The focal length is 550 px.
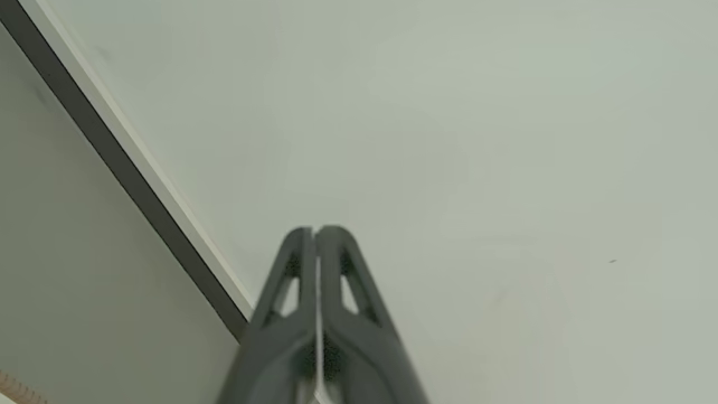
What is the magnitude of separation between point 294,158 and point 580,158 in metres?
0.364

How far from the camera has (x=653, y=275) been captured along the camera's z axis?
799 mm

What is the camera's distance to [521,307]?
848mm

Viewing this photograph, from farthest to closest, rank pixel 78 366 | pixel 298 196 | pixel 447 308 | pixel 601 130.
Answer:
pixel 447 308
pixel 298 196
pixel 601 130
pixel 78 366

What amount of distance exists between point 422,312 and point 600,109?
15.46 inches

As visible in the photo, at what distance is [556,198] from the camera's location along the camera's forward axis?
2.437ft

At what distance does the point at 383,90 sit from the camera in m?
0.674

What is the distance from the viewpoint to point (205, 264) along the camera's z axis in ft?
2.745

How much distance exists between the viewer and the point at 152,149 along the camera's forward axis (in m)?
0.738

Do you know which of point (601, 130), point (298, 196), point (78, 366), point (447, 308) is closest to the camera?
point (78, 366)

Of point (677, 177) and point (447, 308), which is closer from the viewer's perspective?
point (677, 177)

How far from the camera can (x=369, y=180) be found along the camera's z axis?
74.5cm

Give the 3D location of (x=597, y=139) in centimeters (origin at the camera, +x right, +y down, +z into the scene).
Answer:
(29.0, -7.7, 69.5)

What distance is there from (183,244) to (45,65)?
319mm

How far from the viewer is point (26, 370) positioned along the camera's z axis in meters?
0.543

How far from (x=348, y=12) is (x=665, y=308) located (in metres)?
0.624

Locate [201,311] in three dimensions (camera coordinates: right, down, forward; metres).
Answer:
(-0.255, 0.178, 0.864)

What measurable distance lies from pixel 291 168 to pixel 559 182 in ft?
1.153

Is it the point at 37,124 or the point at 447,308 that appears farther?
the point at 447,308

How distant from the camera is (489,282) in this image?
82.6 cm

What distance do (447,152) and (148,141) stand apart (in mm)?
407

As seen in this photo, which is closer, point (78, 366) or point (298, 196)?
point (78, 366)

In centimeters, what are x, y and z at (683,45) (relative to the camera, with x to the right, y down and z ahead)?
(35.7, -17.3, 62.9)
